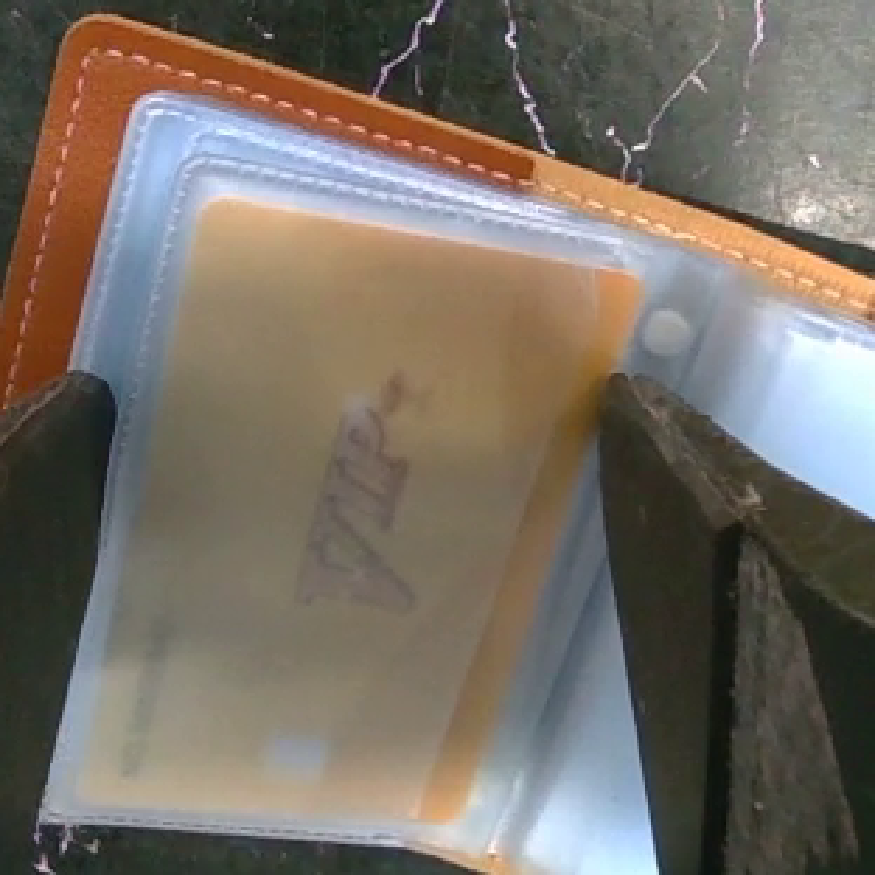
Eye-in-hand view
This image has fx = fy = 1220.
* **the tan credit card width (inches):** 2
